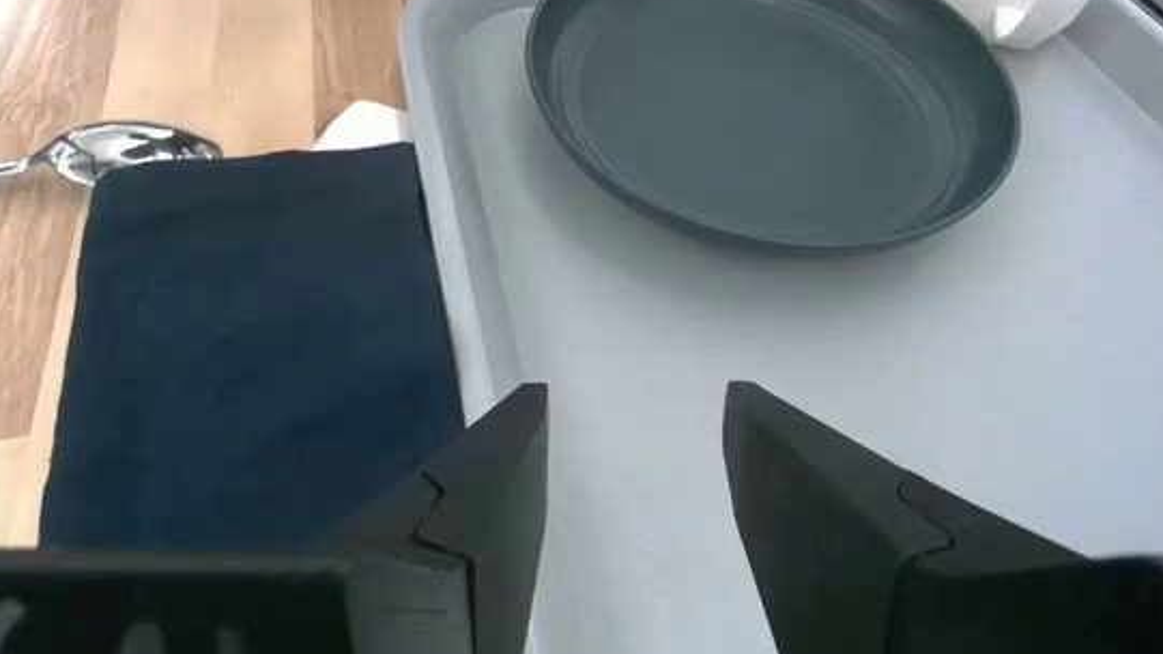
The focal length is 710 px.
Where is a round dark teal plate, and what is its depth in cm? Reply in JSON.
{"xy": [772, 80], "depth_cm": 31.8}
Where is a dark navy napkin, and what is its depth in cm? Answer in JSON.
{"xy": [248, 328], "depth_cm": 22.5}
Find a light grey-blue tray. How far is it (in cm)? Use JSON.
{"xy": [783, 371], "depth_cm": 24.0}
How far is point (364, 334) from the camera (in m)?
0.225
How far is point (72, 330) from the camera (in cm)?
22.3
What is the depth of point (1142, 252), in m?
0.278
